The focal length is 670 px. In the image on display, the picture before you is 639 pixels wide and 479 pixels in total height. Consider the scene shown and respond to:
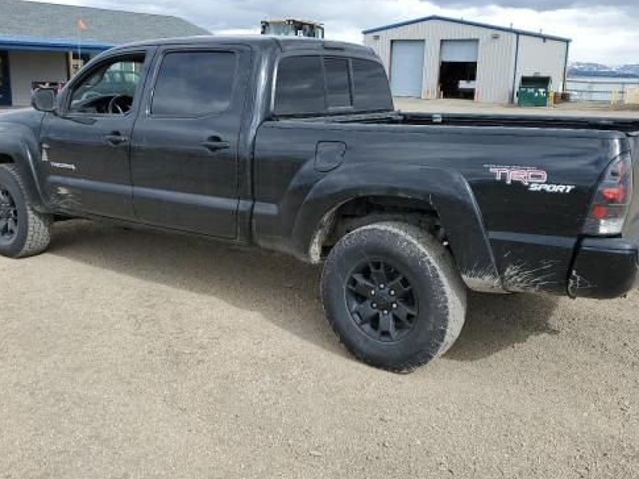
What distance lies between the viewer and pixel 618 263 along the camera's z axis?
3070 mm

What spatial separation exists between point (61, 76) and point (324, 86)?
29495 millimetres

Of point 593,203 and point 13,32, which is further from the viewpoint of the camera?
point 13,32

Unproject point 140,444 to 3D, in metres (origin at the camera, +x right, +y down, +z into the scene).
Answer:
(-0.82, 0.94, 3.12)

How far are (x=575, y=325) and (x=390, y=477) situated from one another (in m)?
2.11

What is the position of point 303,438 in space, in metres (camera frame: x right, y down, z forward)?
(-0.07, 0.93, 3.16)

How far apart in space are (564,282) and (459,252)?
547 mm

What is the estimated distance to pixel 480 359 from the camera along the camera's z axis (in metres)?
3.95

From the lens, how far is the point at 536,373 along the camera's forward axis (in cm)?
378

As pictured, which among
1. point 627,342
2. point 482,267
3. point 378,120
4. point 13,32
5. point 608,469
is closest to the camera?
point 608,469

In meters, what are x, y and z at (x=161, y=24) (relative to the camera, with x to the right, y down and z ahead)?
(-8.65, -11.80, 36.38)

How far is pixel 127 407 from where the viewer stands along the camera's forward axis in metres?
3.43

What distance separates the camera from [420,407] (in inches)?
135

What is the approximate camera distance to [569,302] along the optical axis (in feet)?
15.8

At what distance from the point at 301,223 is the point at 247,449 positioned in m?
1.42

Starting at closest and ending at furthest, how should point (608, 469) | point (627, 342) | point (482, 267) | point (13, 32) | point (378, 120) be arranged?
point (608, 469) < point (482, 267) < point (627, 342) < point (378, 120) < point (13, 32)

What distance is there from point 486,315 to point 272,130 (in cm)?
195

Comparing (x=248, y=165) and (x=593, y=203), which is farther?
(x=248, y=165)

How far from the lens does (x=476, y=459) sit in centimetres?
298

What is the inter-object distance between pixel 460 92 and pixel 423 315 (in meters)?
40.0

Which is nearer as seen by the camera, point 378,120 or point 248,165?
point 248,165

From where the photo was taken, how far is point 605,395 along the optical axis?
350 cm

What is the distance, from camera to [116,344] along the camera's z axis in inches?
164
